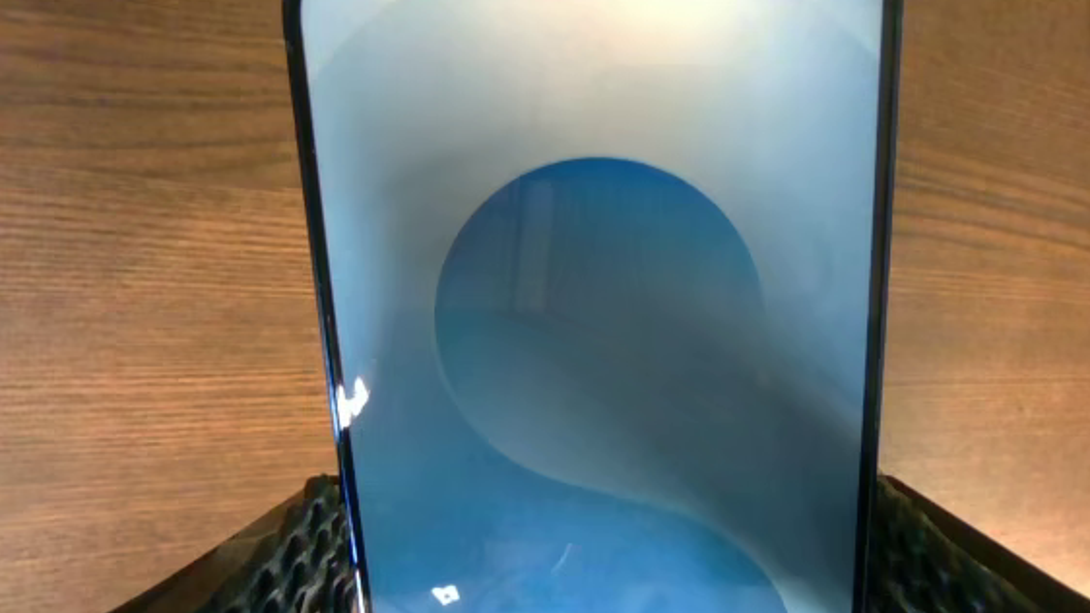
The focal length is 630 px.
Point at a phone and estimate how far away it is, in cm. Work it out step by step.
Pixel: (594, 111)
Edges: (317, 289), (885, 289)
Apparent size = 885 - 317 = 568 px
Real size ~ 7.4 cm
Distance = focal length * real size / apparent size = 630 * 7.4 / 568 = 8.2 cm
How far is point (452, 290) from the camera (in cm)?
8.1
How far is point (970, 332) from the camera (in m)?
0.30
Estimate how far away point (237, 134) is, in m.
0.16
